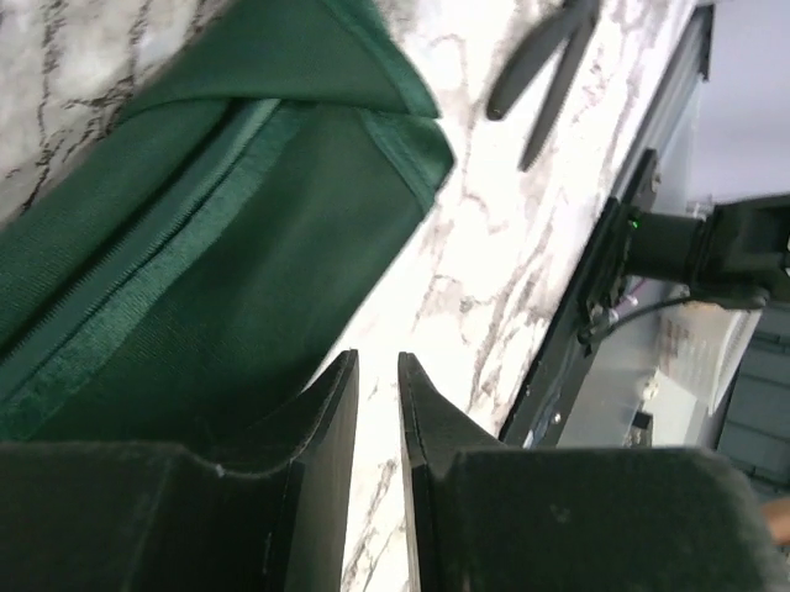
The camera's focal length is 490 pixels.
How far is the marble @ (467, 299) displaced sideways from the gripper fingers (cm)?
Just about 4.2 cm right.
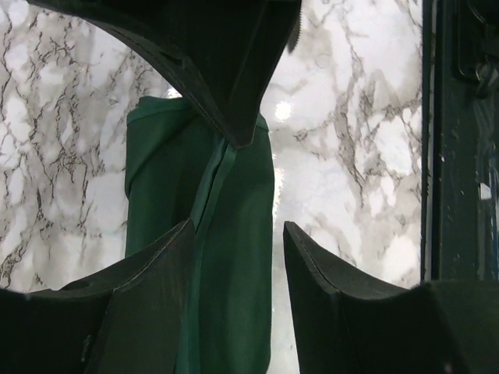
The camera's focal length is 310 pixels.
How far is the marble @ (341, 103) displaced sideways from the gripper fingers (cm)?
Just about 8.9 cm right.
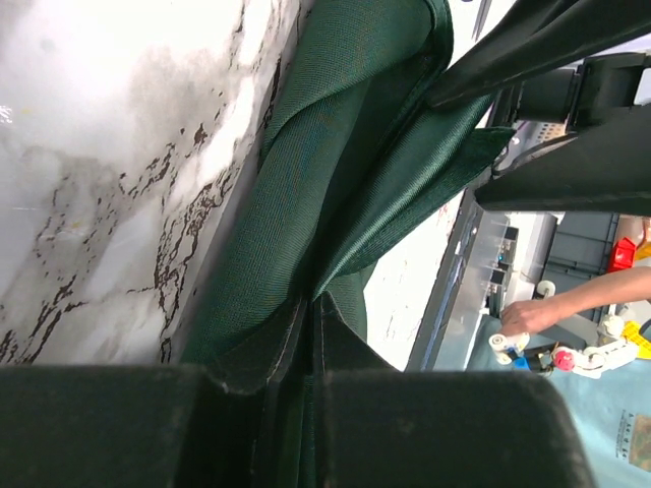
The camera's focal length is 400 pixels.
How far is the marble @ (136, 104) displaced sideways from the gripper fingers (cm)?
Just about 3.2 cm left.
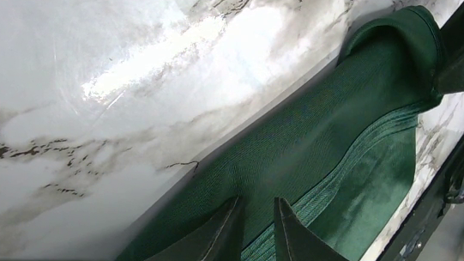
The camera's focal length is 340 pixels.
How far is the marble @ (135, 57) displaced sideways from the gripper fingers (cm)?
Just about 3.3 cm left.
